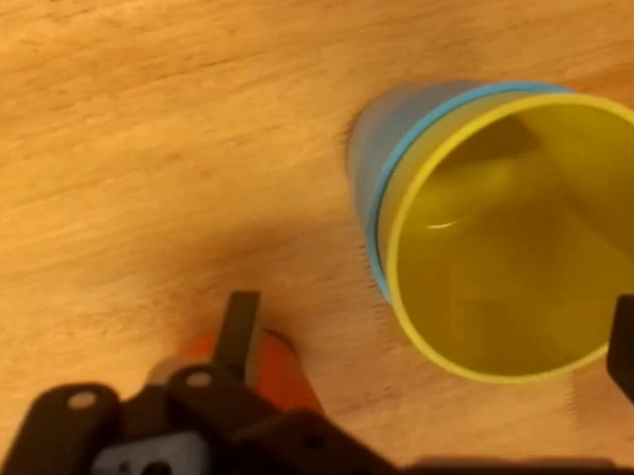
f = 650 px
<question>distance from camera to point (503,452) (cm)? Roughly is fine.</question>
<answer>32 cm.</answer>
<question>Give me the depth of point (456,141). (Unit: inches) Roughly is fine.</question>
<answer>6 in.</answer>
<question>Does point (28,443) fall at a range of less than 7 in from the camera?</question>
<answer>Yes.</answer>
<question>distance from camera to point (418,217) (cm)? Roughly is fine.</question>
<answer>25 cm.</answer>
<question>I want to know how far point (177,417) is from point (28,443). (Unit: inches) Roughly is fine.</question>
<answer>1 in.</answer>
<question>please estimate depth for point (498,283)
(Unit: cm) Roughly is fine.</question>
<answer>21 cm.</answer>
